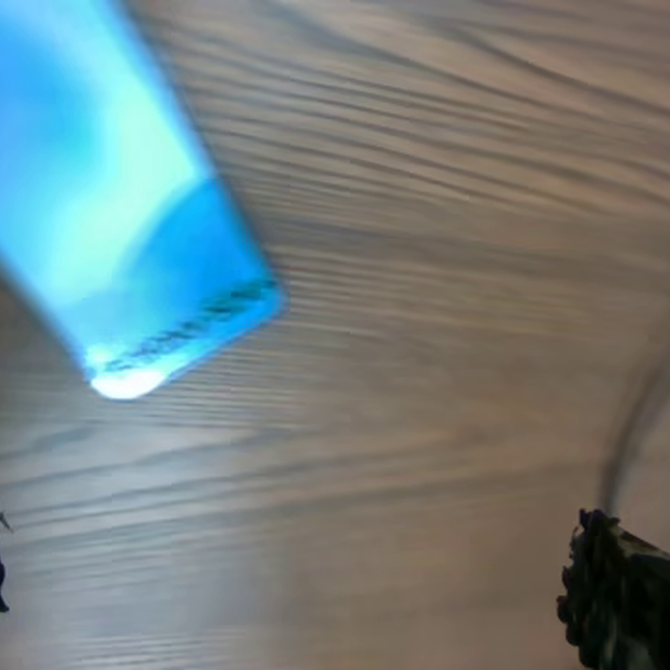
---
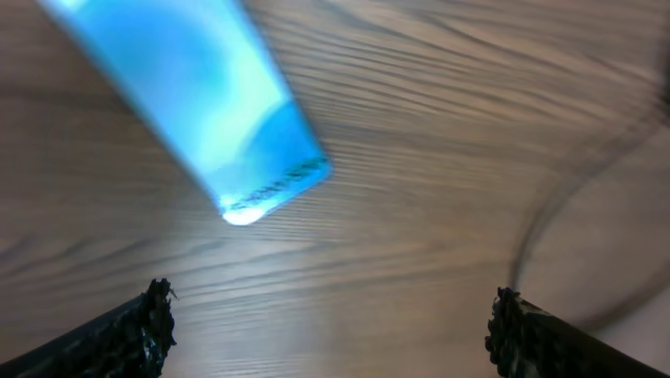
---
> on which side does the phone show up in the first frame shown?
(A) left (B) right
A
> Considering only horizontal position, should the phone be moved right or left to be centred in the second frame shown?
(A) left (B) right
B
